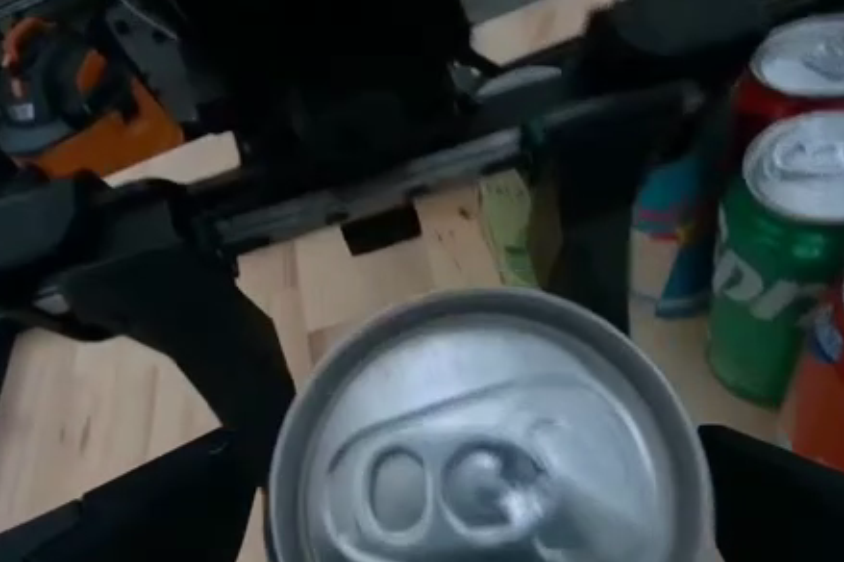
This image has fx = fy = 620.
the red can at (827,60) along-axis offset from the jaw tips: 17.8 cm
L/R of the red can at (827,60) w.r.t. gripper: right
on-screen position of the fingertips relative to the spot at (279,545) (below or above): above
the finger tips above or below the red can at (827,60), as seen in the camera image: below
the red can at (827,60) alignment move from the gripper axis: right: 15.2 cm, up: 7.9 cm
